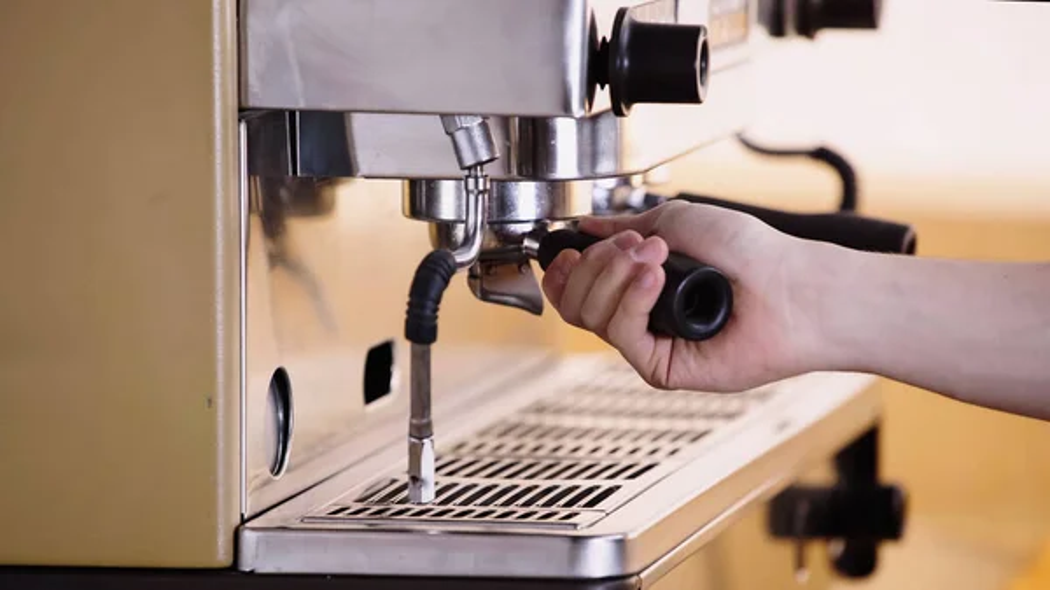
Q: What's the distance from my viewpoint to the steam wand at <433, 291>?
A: Roughly 4.7 feet.
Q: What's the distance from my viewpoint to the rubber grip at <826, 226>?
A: Roughly 5.5 feet.
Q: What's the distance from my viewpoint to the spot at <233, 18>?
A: Roughly 4.9 feet.
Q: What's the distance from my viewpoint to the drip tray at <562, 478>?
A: Roughly 5.5 feet.
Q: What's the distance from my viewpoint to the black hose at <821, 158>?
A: Roughly 6.3 feet.
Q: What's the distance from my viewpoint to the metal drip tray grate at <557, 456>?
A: Roughly 5.8 feet.
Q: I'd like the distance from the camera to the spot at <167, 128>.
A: The depth is 4.9 feet.
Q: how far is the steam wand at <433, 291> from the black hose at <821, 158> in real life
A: Approximately 1.9 feet.
